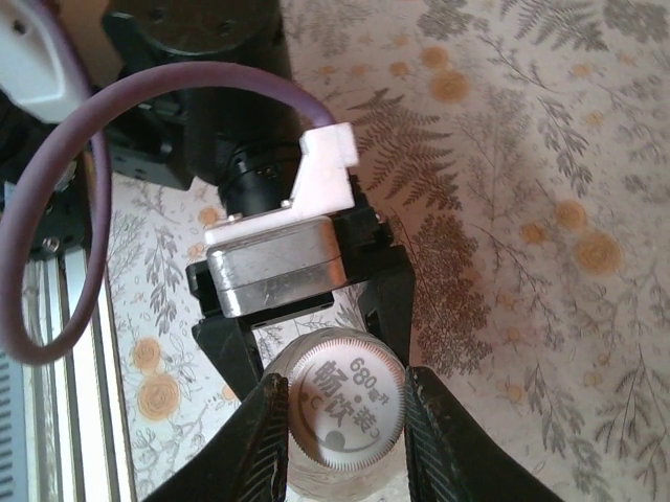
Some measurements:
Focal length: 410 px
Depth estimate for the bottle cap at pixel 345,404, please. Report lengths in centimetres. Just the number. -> 9.3
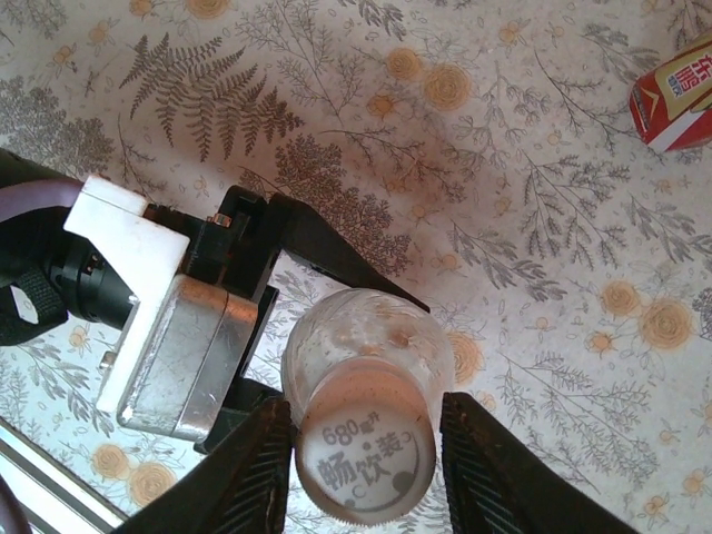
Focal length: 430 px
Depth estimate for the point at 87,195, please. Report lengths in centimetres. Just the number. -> 10.8
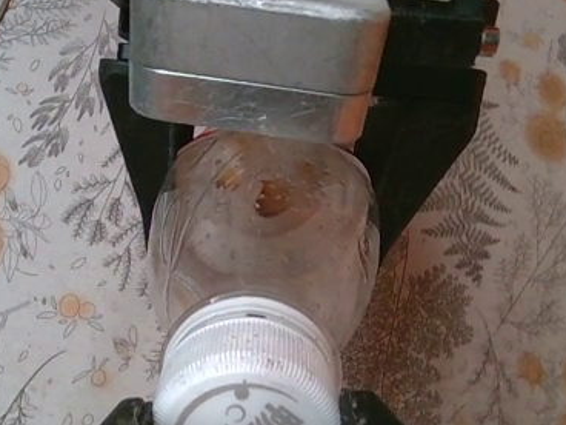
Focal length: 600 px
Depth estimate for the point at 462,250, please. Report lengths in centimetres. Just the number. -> 41.7
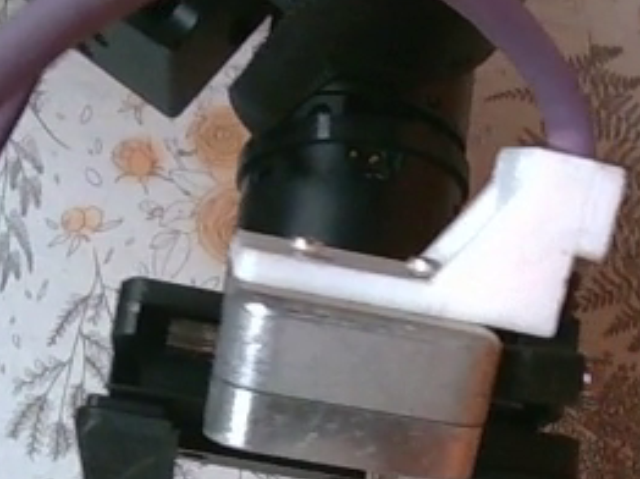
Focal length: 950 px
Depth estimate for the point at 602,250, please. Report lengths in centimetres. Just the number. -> 14.9
